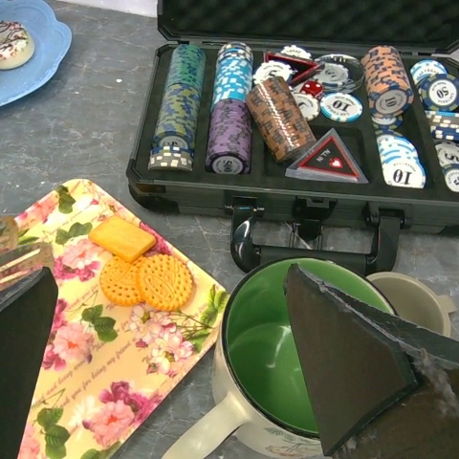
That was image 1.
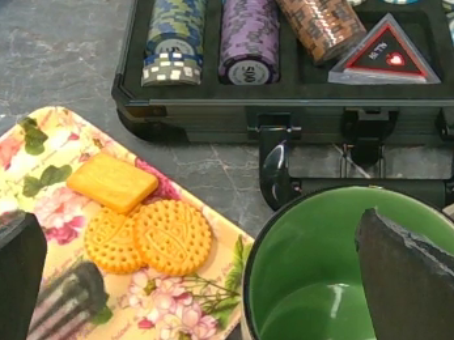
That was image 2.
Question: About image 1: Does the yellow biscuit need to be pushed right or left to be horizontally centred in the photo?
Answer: Right.

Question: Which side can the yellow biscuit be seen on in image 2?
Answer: Left.

